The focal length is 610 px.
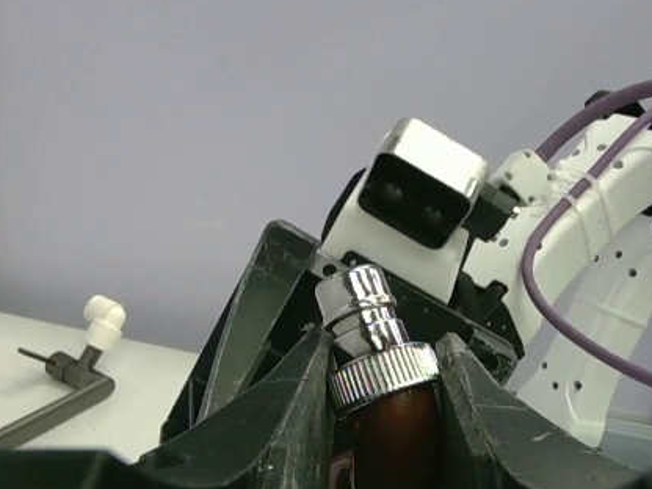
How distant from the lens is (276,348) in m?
0.23

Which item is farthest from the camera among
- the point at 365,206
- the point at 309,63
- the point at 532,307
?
the point at 309,63

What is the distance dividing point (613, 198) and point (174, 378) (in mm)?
574

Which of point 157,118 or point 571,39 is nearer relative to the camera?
point 571,39

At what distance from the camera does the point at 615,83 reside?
2.298ft

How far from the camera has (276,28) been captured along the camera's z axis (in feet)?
2.49

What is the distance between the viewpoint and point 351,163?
78.4 cm

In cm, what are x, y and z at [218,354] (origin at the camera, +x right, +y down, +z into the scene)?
(-3.8, 4.0, 22.2)

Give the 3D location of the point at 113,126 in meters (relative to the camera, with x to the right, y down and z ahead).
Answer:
(-0.276, -0.154, 0.831)

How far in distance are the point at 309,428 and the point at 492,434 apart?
0.102 feet

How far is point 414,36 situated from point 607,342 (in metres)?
0.43

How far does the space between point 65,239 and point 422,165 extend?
774 mm

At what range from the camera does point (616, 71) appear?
2.286 ft

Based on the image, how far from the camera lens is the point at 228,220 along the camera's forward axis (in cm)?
83.7

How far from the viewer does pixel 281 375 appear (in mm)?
112

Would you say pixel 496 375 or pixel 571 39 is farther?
pixel 571 39

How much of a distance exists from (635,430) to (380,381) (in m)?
0.81

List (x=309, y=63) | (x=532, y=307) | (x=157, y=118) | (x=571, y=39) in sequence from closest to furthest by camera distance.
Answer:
(x=532, y=307), (x=571, y=39), (x=309, y=63), (x=157, y=118)

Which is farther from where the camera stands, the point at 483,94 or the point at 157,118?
the point at 157,118

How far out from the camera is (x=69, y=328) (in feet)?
2.84

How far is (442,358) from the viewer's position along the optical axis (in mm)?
125

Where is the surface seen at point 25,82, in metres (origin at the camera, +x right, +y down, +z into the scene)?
(-0.389, -0.210, 0.837)

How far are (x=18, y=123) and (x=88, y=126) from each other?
0.328 feet
